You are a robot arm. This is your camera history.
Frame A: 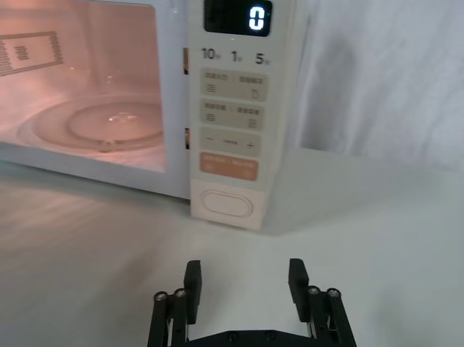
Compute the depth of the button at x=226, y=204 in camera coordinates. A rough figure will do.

31 centimetres

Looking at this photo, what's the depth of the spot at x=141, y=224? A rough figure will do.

33 centimetres

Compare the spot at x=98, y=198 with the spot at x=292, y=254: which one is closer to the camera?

the spot at x=292, y=254

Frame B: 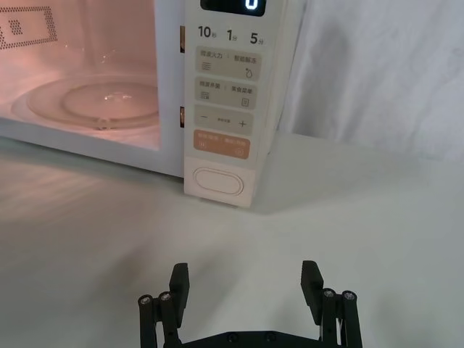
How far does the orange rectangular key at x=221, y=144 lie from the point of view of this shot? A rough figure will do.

29 centimetres

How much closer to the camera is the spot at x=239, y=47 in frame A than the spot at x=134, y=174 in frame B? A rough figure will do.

16 centimetres

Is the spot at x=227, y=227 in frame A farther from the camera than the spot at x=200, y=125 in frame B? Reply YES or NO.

YES

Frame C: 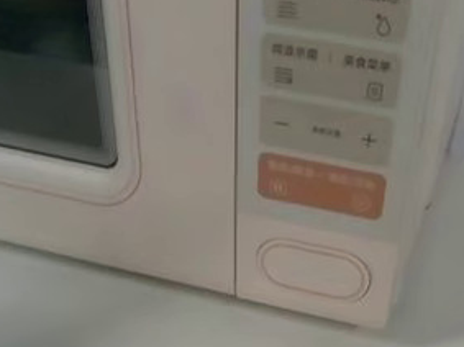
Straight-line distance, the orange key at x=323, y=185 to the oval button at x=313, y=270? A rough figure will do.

5 centimetres

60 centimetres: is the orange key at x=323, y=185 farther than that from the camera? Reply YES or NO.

NO

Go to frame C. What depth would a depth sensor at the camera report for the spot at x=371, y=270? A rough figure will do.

30 centimetres

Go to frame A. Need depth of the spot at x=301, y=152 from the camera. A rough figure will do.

52 centimetres

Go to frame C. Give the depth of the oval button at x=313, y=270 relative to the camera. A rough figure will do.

32 centimetres

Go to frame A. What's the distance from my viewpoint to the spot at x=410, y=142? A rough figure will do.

57 centimetres

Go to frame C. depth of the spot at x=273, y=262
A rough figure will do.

32 centimetres

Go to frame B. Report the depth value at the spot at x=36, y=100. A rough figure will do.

43 centimetres

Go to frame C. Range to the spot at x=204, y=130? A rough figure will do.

31 centimetres

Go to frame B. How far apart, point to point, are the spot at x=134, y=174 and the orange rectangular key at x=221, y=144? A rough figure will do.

16 centimetres

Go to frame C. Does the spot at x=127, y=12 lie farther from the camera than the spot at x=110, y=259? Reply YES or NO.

NO

